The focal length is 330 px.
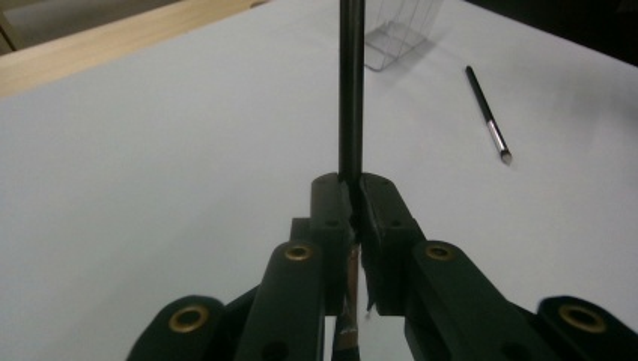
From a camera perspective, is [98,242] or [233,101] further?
[233,101]

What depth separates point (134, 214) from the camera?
0.212m

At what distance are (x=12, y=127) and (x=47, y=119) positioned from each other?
0.070 feet

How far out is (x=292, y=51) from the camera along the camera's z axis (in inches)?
14.25

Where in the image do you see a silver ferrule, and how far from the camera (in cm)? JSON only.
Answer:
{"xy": [495, 134], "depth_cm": 31.5}

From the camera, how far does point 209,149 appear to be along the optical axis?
25.6cm

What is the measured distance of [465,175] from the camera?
279 mm

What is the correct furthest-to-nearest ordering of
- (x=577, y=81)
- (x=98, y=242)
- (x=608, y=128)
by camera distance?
(x=577, y=81), (x=608, y=128), (x=98, y=242)

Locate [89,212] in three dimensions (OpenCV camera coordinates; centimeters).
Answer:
(-14.8, 2.1, 20.8)

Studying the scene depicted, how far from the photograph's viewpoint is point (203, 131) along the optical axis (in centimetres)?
26.8

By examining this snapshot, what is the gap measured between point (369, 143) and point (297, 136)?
6.3 cm

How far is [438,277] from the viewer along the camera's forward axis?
0.204ft

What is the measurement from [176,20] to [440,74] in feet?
1.081

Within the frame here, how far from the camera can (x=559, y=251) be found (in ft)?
0.798

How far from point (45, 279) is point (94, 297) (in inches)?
1.18

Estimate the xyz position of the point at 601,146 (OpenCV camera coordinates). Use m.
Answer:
(0.291, -0.035, 0.334)

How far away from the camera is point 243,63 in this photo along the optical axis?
334 mm

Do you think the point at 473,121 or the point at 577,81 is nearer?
the point at 473,121

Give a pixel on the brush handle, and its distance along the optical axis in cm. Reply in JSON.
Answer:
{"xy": [349, 91], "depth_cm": 8.3}
